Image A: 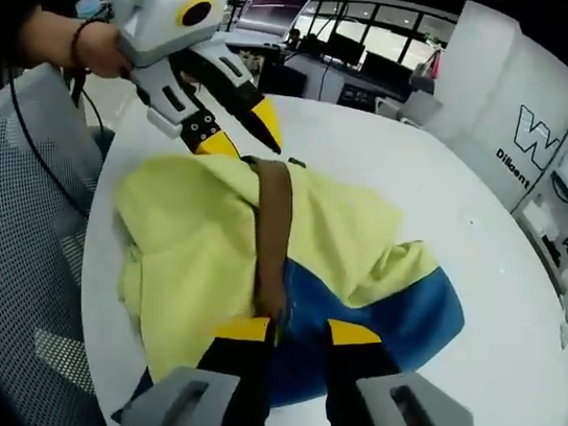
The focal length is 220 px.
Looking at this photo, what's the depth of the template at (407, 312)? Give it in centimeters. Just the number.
13.0
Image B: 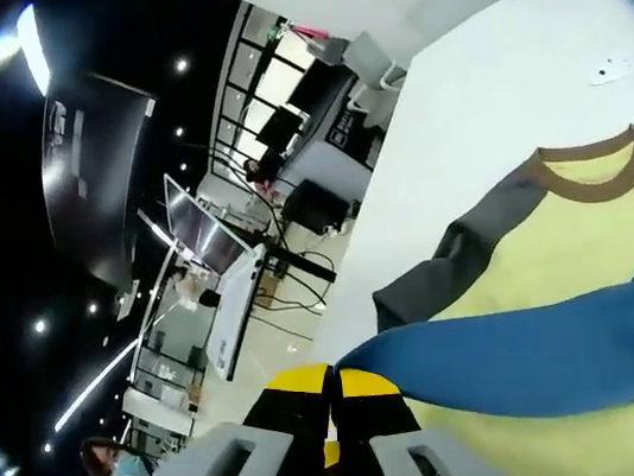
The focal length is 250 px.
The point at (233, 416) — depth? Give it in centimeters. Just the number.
267.1
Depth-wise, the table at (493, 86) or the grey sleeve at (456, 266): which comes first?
grey sleeve
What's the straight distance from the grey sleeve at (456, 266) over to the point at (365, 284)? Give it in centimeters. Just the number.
16.3
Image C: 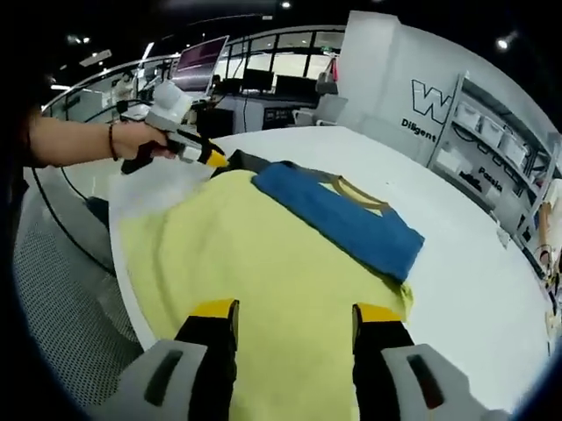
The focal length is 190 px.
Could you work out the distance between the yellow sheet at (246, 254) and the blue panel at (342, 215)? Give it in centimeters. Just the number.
17.1
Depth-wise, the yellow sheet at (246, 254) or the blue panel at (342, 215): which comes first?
yellow sheet
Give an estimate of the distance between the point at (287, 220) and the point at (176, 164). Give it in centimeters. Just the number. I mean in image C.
31.1
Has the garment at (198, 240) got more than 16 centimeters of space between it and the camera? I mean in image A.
no
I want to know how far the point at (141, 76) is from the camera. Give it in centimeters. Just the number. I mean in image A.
10.9
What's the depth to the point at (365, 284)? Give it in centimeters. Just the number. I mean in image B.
35.4
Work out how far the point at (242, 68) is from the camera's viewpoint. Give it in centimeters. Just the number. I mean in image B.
323.7
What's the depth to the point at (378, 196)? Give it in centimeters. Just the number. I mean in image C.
38.8
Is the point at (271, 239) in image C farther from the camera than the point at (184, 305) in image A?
yes
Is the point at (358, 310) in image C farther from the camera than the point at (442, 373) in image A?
no
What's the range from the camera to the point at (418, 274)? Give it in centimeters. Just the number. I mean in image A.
13.9
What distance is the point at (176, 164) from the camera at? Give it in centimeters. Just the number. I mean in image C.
36.2
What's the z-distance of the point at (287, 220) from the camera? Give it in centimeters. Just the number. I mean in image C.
27.3
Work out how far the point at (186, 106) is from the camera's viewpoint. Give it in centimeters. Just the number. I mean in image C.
21.9
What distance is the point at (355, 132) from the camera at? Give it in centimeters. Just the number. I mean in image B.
199.5
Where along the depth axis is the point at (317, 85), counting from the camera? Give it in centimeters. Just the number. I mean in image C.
210.2
